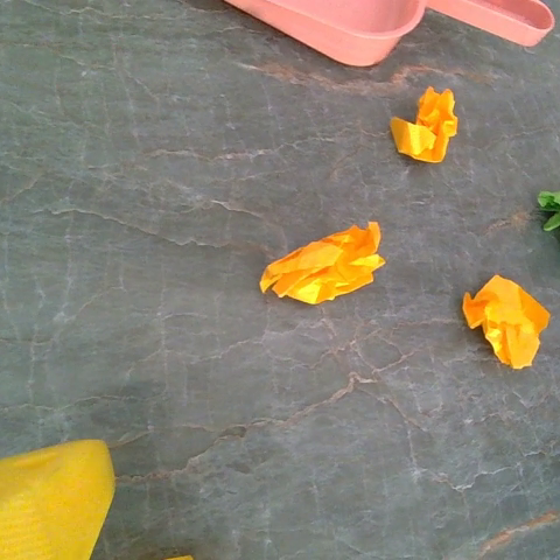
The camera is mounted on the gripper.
Does the paper scraps fit in 1 centimetre of space side to side?
Answer: no
What does the paper scraps measure lengthwise (centimetres)?
Answer: Around 5.1 centimetres long.
the depth at the paper scraps (centimetres)?
Answer: The paper scraps sits about 20.1 centimetres away.
